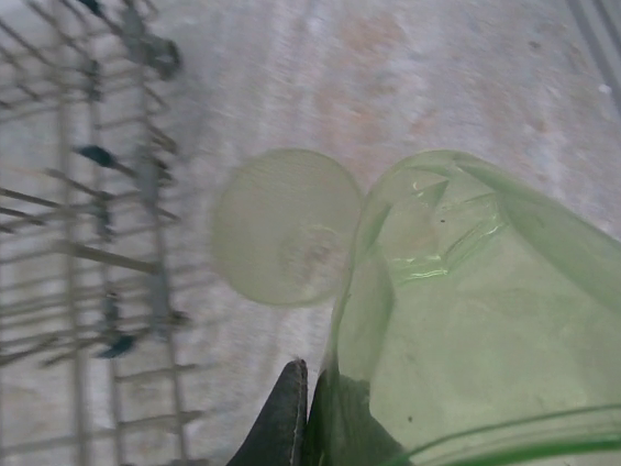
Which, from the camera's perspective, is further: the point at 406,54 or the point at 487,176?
the point at 406,54

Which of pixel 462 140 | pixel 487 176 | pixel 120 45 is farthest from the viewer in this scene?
pixel 120 45

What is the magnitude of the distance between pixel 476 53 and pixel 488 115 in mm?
55

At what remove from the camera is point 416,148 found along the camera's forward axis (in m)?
0.326

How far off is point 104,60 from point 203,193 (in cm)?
15.2

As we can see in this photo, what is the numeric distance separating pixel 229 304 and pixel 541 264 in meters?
0.213

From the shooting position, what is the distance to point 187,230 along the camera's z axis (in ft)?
1.105

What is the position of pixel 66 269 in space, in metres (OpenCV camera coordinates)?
(-0.196, 0.030, 0.343)

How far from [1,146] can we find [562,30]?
0.482 metres

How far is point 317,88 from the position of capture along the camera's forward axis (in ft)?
1.143

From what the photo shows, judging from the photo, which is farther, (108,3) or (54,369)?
(108,3)

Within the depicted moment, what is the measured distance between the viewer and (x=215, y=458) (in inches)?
11.74

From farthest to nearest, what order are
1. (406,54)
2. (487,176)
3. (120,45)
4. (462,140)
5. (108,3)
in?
1. (108,3)
2. (120,45)
3. (406,54)
4. (462,140)
5. (487,176)

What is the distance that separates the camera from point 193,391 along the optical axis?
31.0 cm

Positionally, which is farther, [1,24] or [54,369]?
[1,24]

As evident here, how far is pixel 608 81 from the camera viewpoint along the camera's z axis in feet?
1.052

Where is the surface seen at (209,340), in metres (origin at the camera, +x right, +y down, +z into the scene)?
(-0.074, 0.079, 0.316)

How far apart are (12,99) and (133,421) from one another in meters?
0.305

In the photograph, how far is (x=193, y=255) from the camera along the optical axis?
1.088ft

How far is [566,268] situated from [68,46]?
446mm

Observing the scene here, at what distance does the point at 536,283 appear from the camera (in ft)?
0.845

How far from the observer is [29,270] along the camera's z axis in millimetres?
347

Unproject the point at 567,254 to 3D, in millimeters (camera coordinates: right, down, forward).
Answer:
(162, 13, 269)
